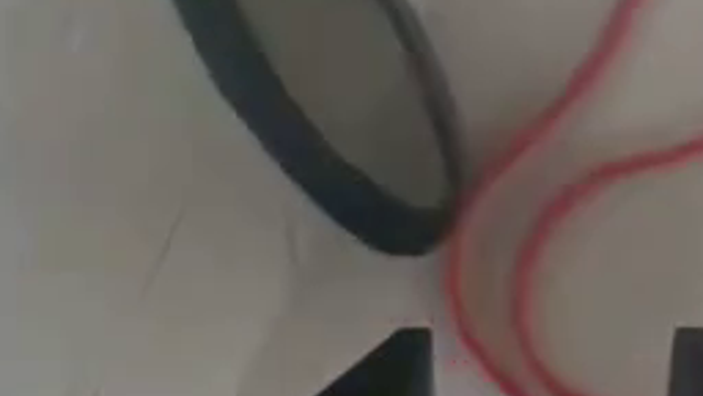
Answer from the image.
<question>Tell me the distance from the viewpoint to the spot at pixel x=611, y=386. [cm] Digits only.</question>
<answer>12.9</answer>
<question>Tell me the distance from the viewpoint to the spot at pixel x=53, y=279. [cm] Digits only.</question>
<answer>13.0</answer>
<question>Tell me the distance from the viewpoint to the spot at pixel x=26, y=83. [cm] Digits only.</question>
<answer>12.6</answer>
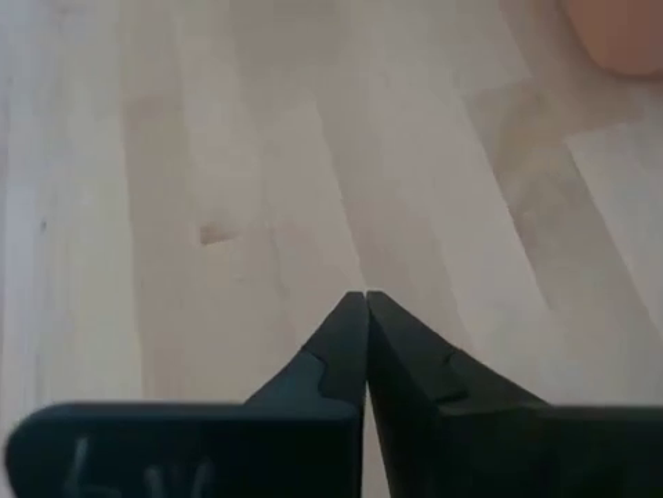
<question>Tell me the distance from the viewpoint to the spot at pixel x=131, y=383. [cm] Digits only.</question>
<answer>25.9</answer>
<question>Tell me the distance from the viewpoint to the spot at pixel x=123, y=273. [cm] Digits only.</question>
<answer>28.3</answer>
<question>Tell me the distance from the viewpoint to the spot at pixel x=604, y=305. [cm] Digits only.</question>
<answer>24.5</answer>
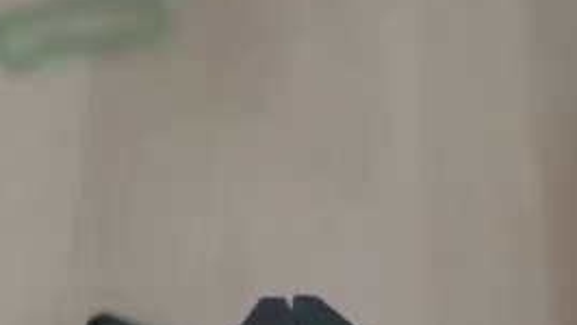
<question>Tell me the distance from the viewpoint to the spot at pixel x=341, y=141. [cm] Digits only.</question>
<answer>30.4</answer>
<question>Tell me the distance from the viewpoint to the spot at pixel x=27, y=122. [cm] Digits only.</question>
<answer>28.3</answer>
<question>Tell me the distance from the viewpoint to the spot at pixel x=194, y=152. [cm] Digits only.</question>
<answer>29.0</answer>
